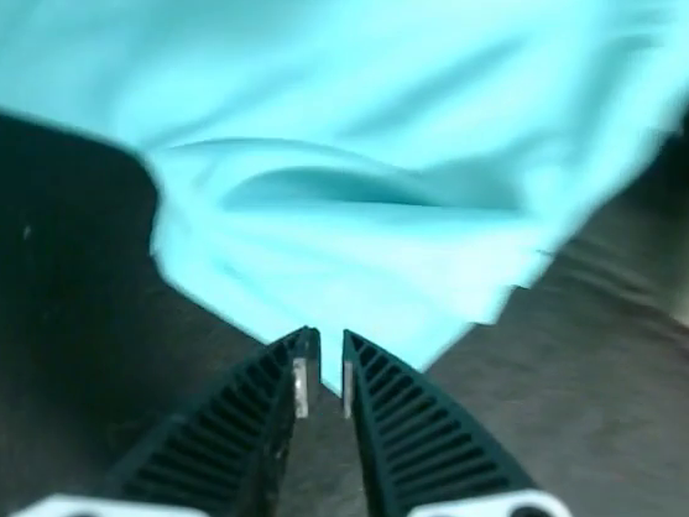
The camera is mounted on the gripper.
Of the surface at (177,350) and the surface at (484,476), the one in front from the camera's view is the surface at (484,476).
The estimated depth of the surface at (198,381) from the camera is nine inches.
Comparing the surface at (504,433) and the surface at (160,191), the smaller distance from the camera belongs to the surface at (160,191).
The distance of the surface at (641,304) from the surface at (198,381) is about seven inches.
As the crow flies, the surface at (484,476) to the surface at (160,191) is six inches.
